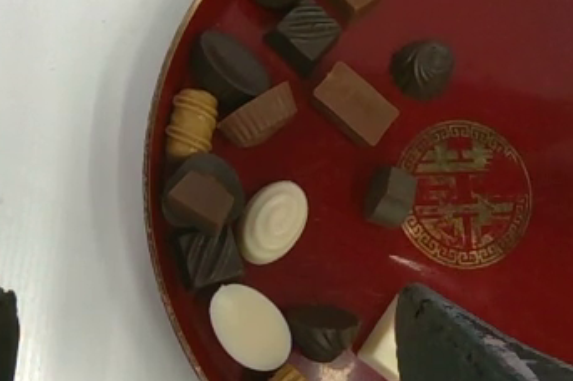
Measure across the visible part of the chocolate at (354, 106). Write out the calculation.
Physical span: about 3.5 cm
Edge pixels: (324, 80), (383, 132)
Span in pixels = sqrt((383 - 324)^2 + (132 - 80)^2) = 79 px
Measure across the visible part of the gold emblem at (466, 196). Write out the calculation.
Physical span: about 7.0 cm
Edge pixels: (462, 120), (470, 268)
Span in pixels = sqrt((470 - 462)^2 + (268 - 120)^2) = 148 px
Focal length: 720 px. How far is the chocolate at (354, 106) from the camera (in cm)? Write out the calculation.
Depth = focal length * physical span / span in pixels = 720 * 3.5 / 79 = 31.9 cm
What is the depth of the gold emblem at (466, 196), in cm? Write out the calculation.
Depth = focal length * physical span / span in pixels = 720 * 7.0 / 148 = 34.1 cm
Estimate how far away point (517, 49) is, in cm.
35.1
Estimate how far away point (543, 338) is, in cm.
33.5
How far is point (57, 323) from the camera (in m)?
0.305
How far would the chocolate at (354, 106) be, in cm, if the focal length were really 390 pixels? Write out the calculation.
Depth = focal length * physical span / span in pixels = 390 * 3.5 / 79 = 17.3 cm
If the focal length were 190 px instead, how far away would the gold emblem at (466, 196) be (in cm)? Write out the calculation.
Depth = focal length * physical span / span in pixels = 190 * 7.0 / 148 = 9.0 cm
